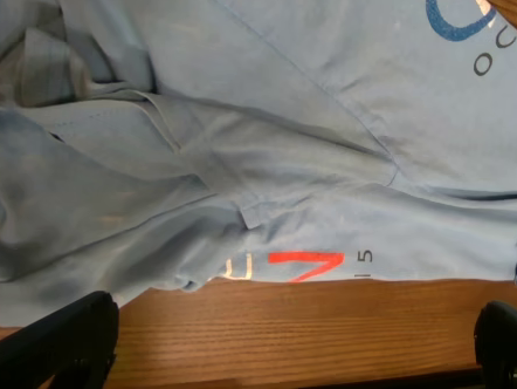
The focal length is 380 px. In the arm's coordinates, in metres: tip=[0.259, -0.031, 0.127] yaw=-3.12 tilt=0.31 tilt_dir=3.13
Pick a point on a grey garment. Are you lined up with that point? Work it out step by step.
Grey garment: pixel (202, 123)
Going straight down, the gripper lands at: (227, 144)
Offset right in the picture ≈ -0.012 m
Offset up in the picture ≈ 0.013 m
Picture right, in the arm's axes = (cos(yaw), sin(yaw)) = (cos(-3.12), sin(-3.12)) = (-1.000, -0.022)
Picture up, in the arm's axes = (-sin(yaw), cos(yaw)) = (0.022, -1.000)
Move = offset right * picture right + offset up * picture up = -0.012 * (-1.000, -0.022) + 0.013 * (0.022, -1.000) = (0.012, -0.013) m
Target = tip + move = (0.259, -0.031) + (0.012, -0.013) = (0.271, -0.044) m
Length of the move = sqrt(0.012^2 + (-0.013)^2) = 0.018 m
Lined up (within 0.02 m)? 0.018 < 0.02, so yes
